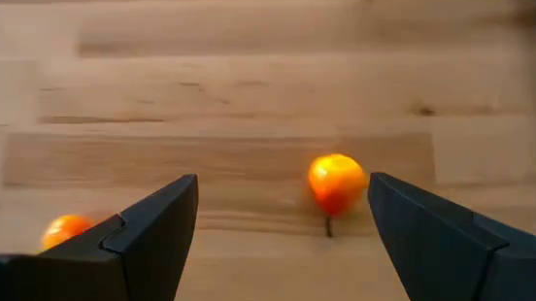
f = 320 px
The forward distance from the fingertips along the gripper's pointing direction to the small orange fruit at (69, 225) is 5 centimeters.
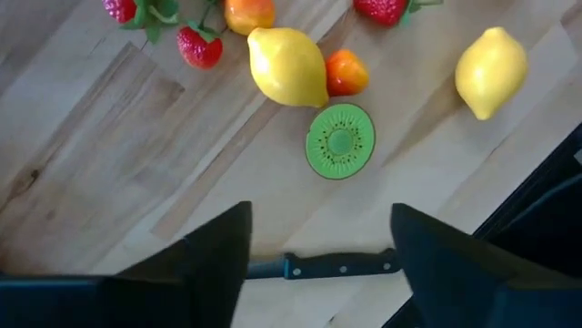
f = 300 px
The forward distance from the fingertips along the gripper's pointing direction to the brownish-green kiwi is 9 centimeters.
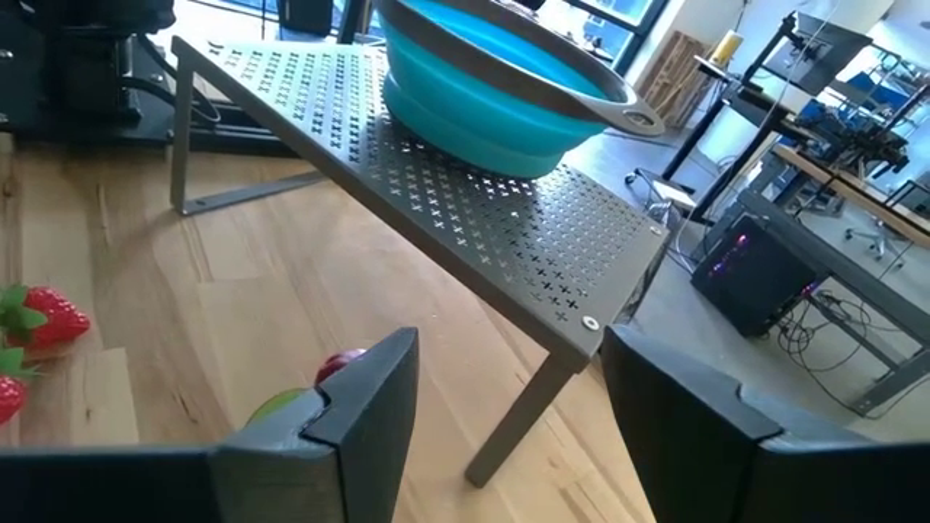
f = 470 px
The forward distance from the fingertips along the gripper's pointing direction to the red strawberry at (10, 385) is 8 centimeters.
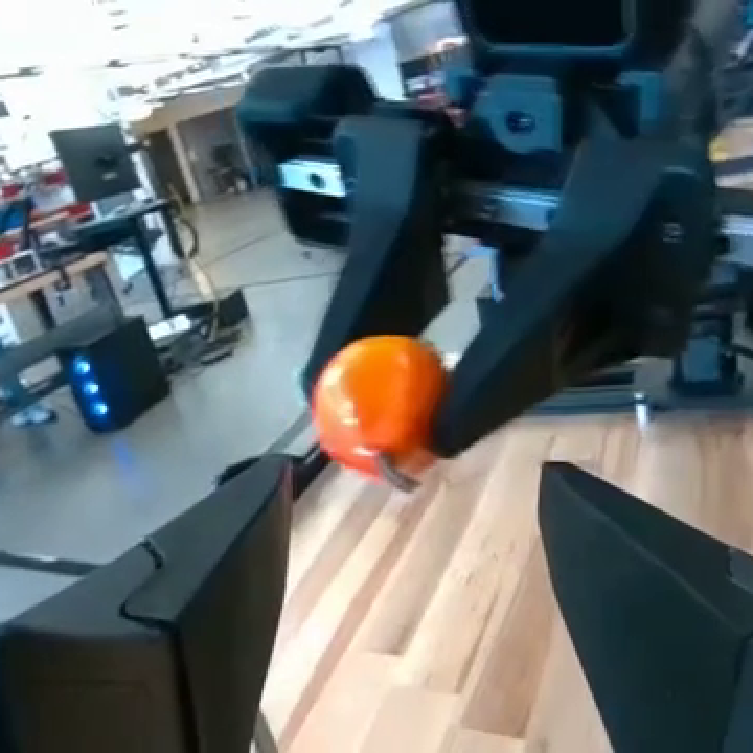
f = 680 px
The forward distance from the fingertips along the gripper's pointing direction to the small orange fruit is 3 centimeters.
